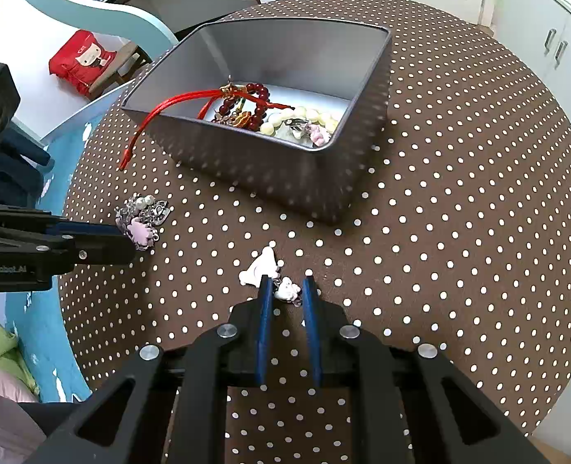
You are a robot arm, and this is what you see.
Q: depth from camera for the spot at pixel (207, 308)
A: Close to 0.142 m.
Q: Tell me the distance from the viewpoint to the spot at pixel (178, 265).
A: Maybe 0.156 m.
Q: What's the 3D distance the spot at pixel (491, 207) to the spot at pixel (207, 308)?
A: They're about 0.183 m apart.
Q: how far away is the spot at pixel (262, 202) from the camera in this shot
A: It's 0.155 m away.
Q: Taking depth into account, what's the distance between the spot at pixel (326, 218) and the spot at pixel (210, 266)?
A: It's about 0.075 m.
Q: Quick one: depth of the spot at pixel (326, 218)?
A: It's 0.134 m away.
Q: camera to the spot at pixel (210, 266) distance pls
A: It's 0.150 m away.
